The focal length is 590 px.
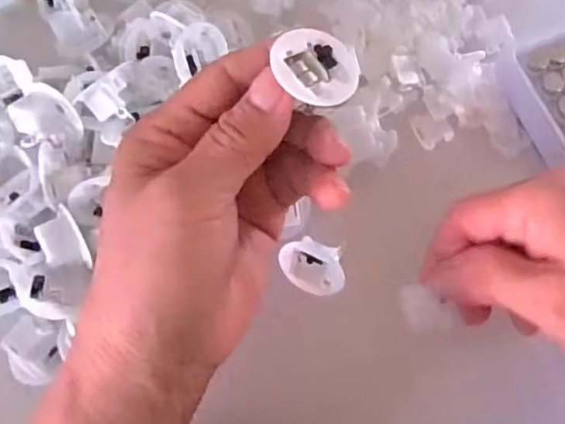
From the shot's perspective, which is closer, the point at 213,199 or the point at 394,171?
the point at 213,199

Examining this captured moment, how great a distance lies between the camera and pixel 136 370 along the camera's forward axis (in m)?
0.208

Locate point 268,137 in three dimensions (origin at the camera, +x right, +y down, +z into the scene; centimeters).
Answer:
(-0.4, -2.7, 21.1)

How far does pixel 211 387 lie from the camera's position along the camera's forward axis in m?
0.291

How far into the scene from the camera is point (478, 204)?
0.753 ft

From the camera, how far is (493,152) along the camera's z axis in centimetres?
30.5

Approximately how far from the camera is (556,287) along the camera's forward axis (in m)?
0.198

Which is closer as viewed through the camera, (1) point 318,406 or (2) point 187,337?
(2) point 187,337

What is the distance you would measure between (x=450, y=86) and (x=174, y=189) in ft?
0.604

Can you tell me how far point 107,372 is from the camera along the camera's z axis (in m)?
0.211

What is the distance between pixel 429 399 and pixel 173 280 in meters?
0.148

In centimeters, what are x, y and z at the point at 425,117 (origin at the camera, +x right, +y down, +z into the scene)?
(8.0, -5.3, 31.7)

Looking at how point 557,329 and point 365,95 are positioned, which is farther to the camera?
point 365,95

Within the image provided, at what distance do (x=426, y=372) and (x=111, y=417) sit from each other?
0.480 ft

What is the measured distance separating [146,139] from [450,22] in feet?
0.657

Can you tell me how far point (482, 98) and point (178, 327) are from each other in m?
0.202

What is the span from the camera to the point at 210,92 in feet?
0.739

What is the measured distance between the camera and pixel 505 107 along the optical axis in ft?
1.012

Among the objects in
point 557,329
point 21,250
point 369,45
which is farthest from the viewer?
point 369,45

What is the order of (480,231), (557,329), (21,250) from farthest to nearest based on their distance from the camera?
1. (21,250)
2. (480,231)
3. (557,329)

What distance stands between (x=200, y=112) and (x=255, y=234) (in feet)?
0.176

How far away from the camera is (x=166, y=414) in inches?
8.70

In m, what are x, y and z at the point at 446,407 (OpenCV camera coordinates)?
(0.078, 0.091, 0.282)
